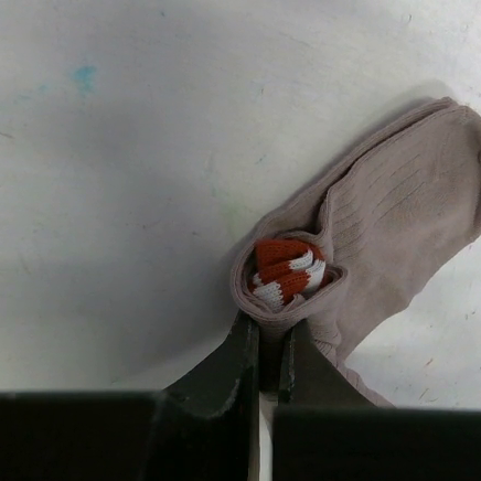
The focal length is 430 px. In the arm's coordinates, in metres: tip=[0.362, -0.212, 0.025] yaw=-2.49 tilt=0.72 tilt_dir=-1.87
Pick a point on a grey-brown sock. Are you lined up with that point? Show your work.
Grey-brown sock: at (408, 210)
Going straight down, the gripper lands at: (254, 297)
Error right in the picture: about 0.068 m
Error up in the picture: about 0.023 m
Picture right, in the arm's axes = (cos(yaw), sin(yaw)) = (cos(-2.49), sin(-2.49)) = (-0.795, -0.606)
Picture up, in the arm's axes = (-sin(yaw), cos(yaw)) = (0.606, -0.795)
Move = error right * picture right + error up * picture up = 0.068 * (-0.795, -0.606) + 0.023 * (0.606, -0.795) = (-0.040, -0.059) m
Target = tip + move = (0.362, -0.212) + (-0.040, -0.059) = (0.322, -0.271) m
Length of the move = sqrt((-0.040)^2 + (-0.059)^2) = 0.071 m
Lined up (within 0.02 m)? 0.071 >= 0.02, so no
